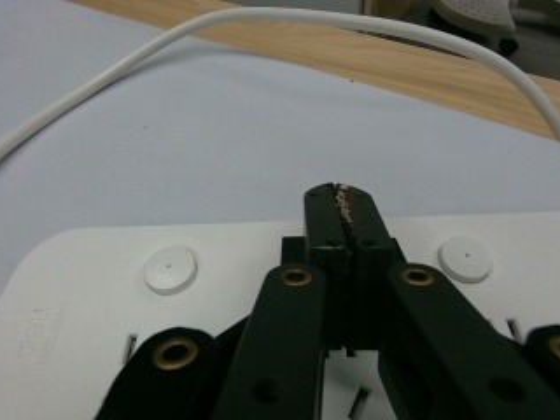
Input: does the camera sit more than 200 millimetres from the spot at pixel (6, 258)
True or false?
Output: false
Input: I'd like to know how much farther the spot at pixel (366, 135) is than the spot at pixel (548, 361) from where the camera is. [millimeters] No need to be exact.
Output: 135 millimetres
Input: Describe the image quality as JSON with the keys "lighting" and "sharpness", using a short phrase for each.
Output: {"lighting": "dim and fairly even", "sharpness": "slightly soft"}
Input: For this image, determine the depth of the white power strip at (91, 263). [millimeters] No need to be exact.
Output: 107 millimetres
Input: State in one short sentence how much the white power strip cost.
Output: I can't tell the power strip's price from the photo.
Input: What's the camera depth reading for the spot at pixel (518, 263)? [millimeters] No need to be exact.
Output: 97 millimetres
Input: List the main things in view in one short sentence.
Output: A black gripper, a white power strip, a white cable, a pale surface with a wooden edge, and part of what looks like a chair are in view.
